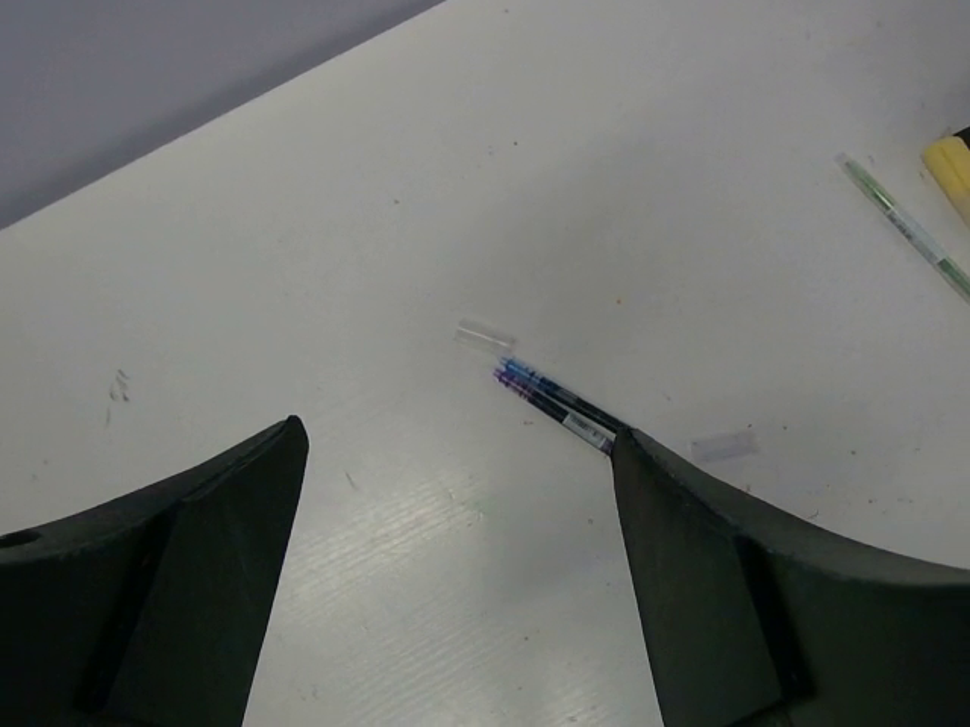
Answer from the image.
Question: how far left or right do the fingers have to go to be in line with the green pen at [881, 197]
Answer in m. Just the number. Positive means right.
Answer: +0.287

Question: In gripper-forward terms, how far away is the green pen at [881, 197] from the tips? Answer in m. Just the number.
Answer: 0.283

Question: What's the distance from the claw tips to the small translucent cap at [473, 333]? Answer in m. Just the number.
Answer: 0.274

